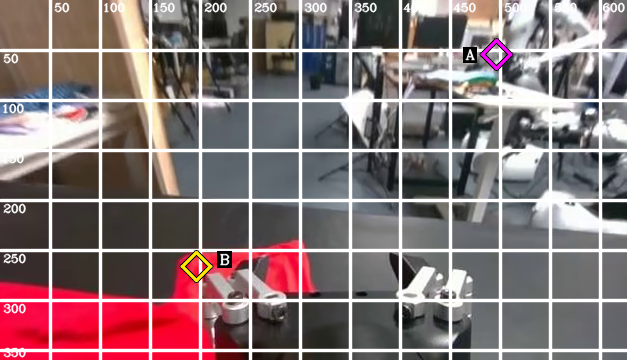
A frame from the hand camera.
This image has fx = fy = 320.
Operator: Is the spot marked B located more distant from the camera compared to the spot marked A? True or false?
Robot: false
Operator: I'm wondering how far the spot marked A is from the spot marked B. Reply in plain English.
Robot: I get 2.80 m.
